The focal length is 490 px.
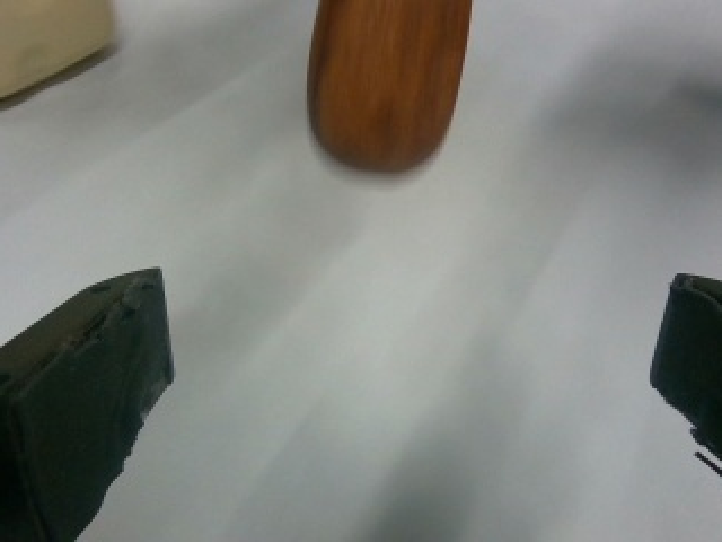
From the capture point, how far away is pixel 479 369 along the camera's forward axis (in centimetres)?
15.5

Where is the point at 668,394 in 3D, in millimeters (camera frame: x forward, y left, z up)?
(84, -54, -21)

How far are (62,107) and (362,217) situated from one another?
13.0 cm

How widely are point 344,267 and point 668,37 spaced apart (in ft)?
0.934

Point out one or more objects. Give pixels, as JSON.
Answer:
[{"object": "wooden hairbrush", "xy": [389, 80]}]

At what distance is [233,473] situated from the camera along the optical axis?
12.8cm

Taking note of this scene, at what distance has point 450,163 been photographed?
0.687 ft

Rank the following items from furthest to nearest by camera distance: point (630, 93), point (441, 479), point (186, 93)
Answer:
point (630, 93)
point (186, 93)
point (441, 479)

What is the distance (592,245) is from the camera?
0.634ft

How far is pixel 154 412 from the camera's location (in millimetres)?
134

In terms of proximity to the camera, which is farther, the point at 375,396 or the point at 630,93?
the point at 630,93

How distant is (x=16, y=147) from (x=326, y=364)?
0.143 m

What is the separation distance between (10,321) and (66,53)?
118 millimetres

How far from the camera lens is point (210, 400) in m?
0.138

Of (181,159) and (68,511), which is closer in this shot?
(68,511)

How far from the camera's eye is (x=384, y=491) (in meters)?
0.130

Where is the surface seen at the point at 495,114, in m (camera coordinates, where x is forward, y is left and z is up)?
(0.234, -0.065, 0.075)

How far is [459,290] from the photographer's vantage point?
0.564ft
